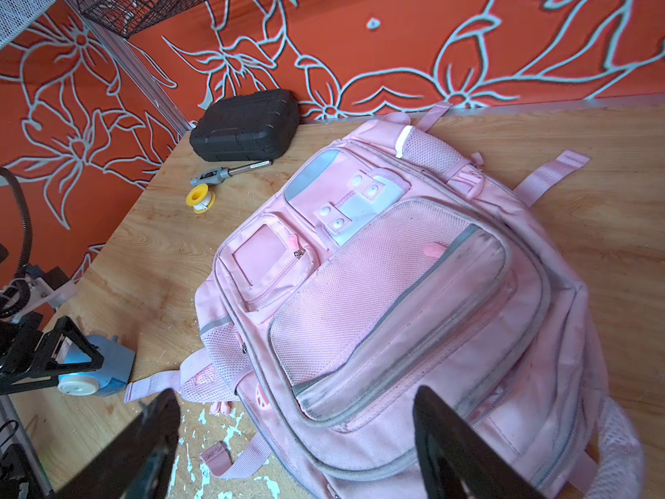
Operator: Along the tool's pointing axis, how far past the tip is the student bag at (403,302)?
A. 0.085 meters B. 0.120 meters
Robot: B
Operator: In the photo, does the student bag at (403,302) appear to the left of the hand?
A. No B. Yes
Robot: A
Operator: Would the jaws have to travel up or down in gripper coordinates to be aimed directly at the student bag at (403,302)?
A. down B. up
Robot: A
